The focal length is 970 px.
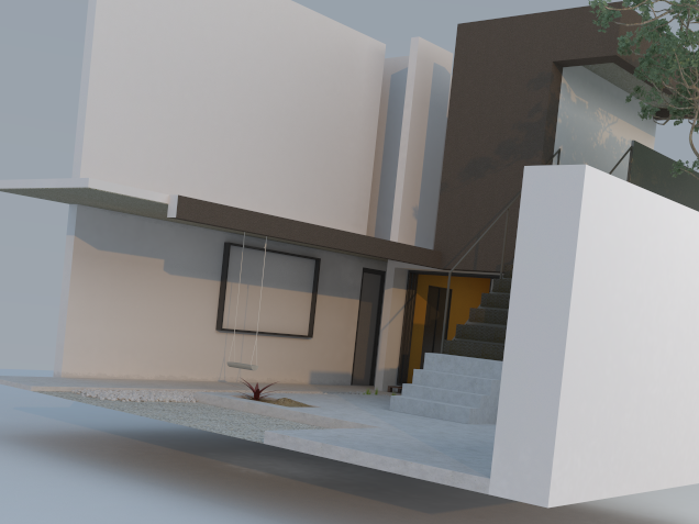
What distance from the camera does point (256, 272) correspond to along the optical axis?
1473cm

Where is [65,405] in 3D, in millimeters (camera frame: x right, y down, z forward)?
(-4436, 2255, 15207)

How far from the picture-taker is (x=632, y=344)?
7.33 metres

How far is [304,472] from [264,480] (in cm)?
87

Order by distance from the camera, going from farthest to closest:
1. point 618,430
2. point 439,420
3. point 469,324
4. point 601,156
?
point 601,156
point 469,324
point 439,420
point 618,430

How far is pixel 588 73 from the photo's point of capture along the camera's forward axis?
14.9 m

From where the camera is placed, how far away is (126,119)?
12964 mm

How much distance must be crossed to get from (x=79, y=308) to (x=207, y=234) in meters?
2.29

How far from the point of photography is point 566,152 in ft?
47.6

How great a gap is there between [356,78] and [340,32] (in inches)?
30.8

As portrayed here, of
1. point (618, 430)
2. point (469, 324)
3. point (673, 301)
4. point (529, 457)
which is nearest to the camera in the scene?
point (529, 457)

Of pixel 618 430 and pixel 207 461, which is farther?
pixel 207 461

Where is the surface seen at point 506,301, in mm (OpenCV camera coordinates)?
(2058, 519, 12683)

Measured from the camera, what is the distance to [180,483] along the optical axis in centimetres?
951

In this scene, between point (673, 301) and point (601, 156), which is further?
point (601, 156)

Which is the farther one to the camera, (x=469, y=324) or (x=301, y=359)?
(x=301, y=359)

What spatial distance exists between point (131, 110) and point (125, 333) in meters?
2.92

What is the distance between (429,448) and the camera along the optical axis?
8208 mm

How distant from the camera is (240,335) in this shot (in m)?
14.5

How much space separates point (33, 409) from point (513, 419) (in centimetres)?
967

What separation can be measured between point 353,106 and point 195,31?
336 centimetres

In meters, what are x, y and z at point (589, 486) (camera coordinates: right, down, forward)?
(1.76, 1.64, 6.93)

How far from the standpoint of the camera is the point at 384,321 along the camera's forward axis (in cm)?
1594
